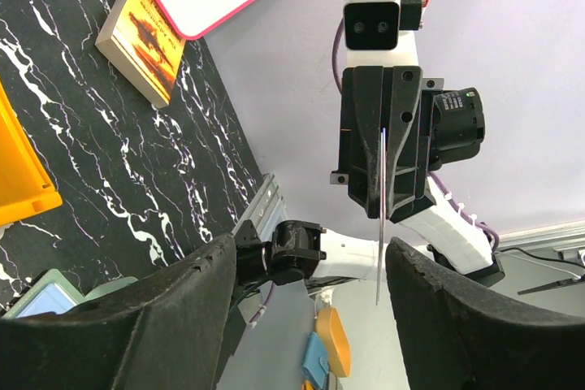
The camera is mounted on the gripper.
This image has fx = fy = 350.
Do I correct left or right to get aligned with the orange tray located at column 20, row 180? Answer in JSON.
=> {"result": "left"}
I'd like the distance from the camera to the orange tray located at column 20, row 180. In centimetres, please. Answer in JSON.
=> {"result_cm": 25.6}
